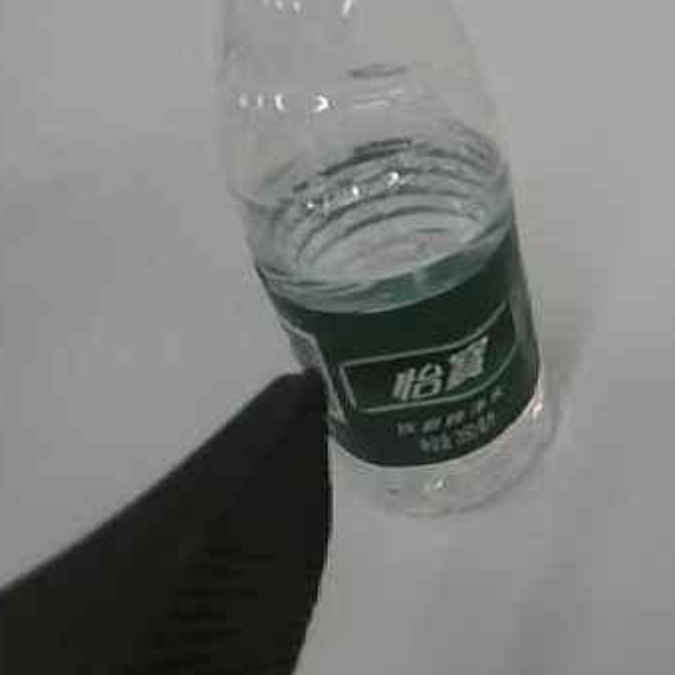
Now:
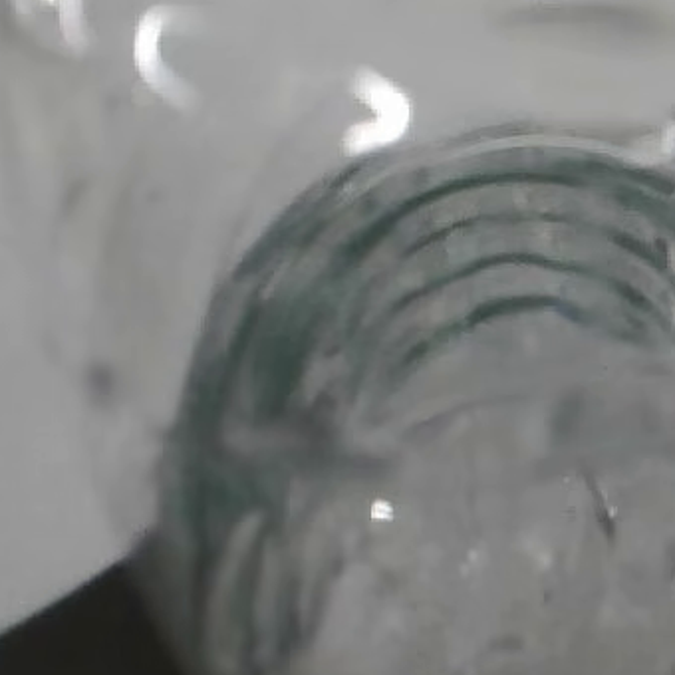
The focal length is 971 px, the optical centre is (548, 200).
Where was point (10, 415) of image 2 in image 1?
[52, 329]
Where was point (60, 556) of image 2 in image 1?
[120, 393]
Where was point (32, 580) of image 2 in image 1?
[106, 407]
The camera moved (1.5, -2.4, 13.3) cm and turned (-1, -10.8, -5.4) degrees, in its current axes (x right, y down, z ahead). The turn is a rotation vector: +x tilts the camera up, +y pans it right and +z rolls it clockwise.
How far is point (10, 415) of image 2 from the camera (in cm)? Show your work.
In image 1: (52, 329)
Lens distortion: small
Corrected for the turn = (52, 329) rotated by (1, 10.8, 5.4) degrees = (257, 268)
Shift in x = 257 - 10 = 247 px
Pixels from centre = 257 - 548 = -291 px
Depth = (focal length * move right - pixels from centre * move ahead) / shift = (971 * 1.5 - (-291) * 13.3) / 247 = (1456.5 - (-3870.3)) / 247 = 5326.8 / 247 = 21.6 cm
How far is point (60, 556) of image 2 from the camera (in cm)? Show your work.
In image 1: (120, 393)
Lens distortion: small
Corrected for the turn = (120, 393) rotated by (1, 10.8, 5.4) degrees = (311, 334)
Shift in x = 311 - 60 = 251 px
Pixels from centre = 311 - 548 = -237 px
Depth = (focal length * move right - pixels from centre * move ahead) / shift = (971 * 1.5 - (-237) * 13.3) / 251 = (1456.5 - (-3152.1)) / 251 = 4608.6 / 251 = 18.4 cm
